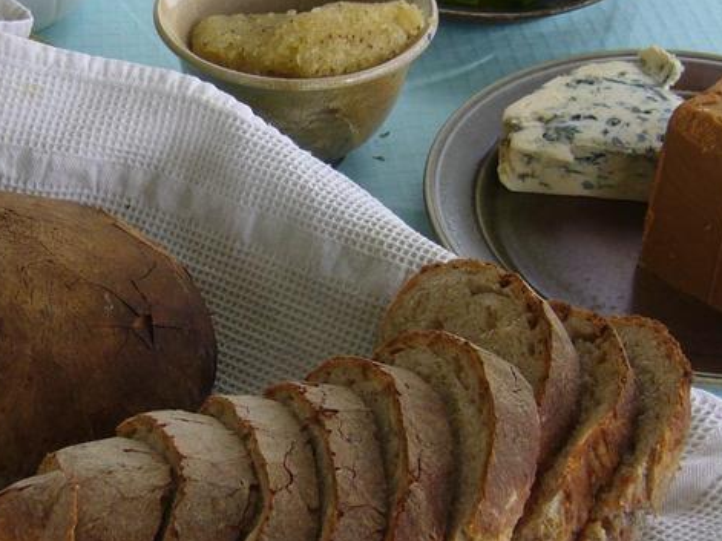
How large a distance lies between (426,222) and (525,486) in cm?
41

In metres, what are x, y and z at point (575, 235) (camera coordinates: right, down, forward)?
(0.16, -0.03, 1.07)

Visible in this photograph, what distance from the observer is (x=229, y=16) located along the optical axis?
1.10 m

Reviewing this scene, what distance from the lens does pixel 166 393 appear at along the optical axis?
80cm

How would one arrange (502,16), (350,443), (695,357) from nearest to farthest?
(350,443)
(695,357)
(502,16)

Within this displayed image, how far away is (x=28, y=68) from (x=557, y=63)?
45cm

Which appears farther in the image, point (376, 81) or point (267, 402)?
point (376, 81)

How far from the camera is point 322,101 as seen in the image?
1027mm

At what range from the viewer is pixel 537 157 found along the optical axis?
106cm

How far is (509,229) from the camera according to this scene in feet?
3.46

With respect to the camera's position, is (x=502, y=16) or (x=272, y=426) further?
(x=502, y=16)

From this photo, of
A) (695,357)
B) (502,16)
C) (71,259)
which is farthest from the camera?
(502,16)

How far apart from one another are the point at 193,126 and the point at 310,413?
0.32 meters

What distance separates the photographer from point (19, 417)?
29.7 inches

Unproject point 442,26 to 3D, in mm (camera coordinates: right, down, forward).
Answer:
(75, -226, 1300)

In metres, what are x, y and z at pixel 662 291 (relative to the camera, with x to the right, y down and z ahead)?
(0.21, 0.01, 1.03)

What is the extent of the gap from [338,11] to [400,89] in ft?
0.28

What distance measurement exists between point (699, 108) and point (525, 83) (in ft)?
0.64

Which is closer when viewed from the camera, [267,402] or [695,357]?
[267,402]

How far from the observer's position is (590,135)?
3.51 ft

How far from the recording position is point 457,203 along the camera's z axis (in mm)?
1052

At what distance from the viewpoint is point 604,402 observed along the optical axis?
2.48ft

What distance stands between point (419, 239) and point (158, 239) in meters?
0.19
